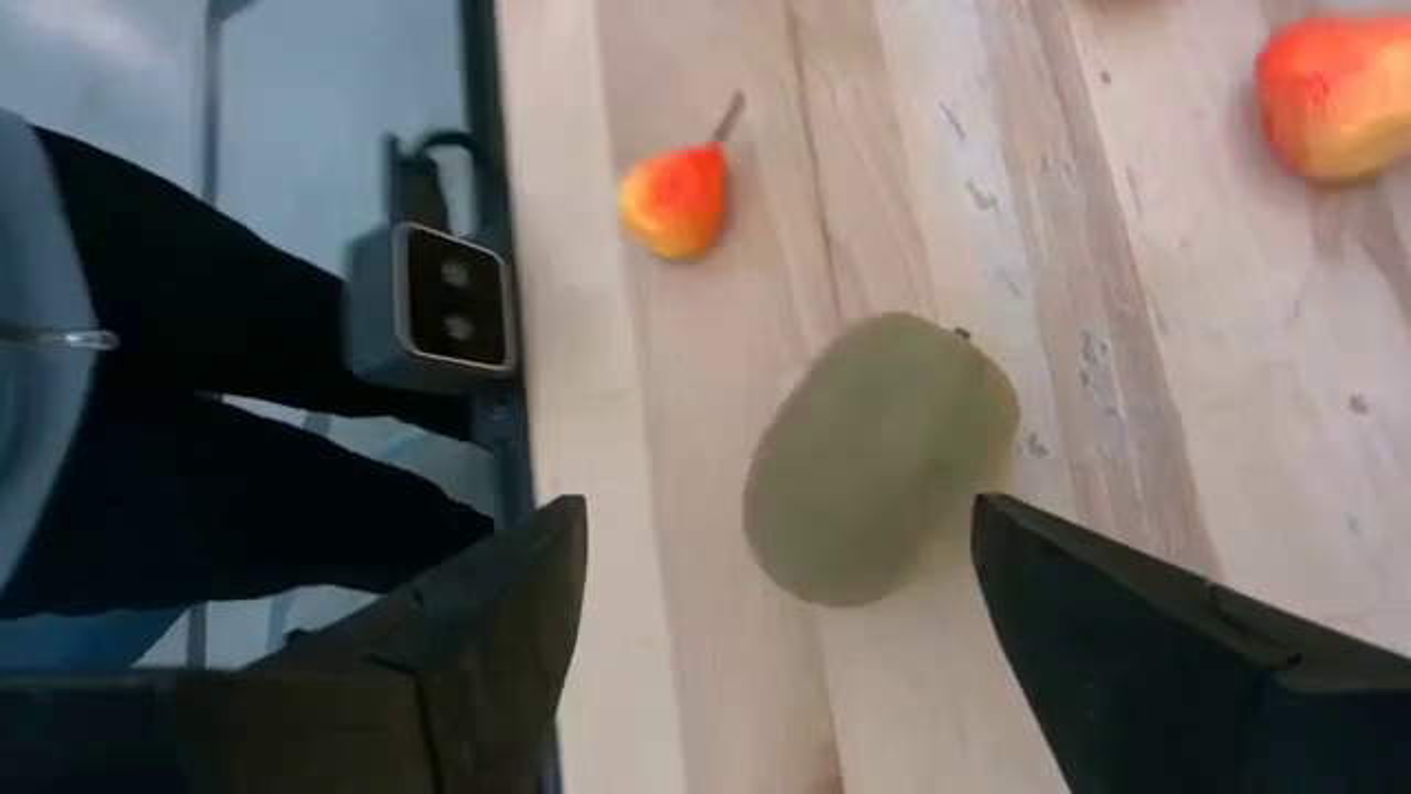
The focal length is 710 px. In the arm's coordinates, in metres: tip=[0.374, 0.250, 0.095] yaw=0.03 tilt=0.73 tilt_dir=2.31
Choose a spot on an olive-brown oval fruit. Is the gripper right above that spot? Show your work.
Olive-brown oval fruit: at (876, 459)
Spot straight below the gripper: (869, 524)
Error right in the picture: about 0.002 m
Error up in the picture: about 0.013 m
Picture right, in the arm's axes = (cos(yaw), sin(yaw)) = (cos(0.03), sin(0.03)) = (1.000, 0.030)
Picture up, in the arm's axes = (-sin(yaw), cos(yaw)) = (-0.030, 1.000)
Move = error right * picture right + error up * picture up = 0.002 * (1.000, 0.030) + 0.013 * (-0.030, 1.000) = (0.002, 0.013) m
New position = tip + move = (0.374, 0.250) + (0.002, 0.013) = (0.376, 0.263) m
Length of the move = sqrt(0.002^2 + 0.013^2) = 0.013 m
Lined up (within 0.02 m)? 0.013 < 0.02, so yes
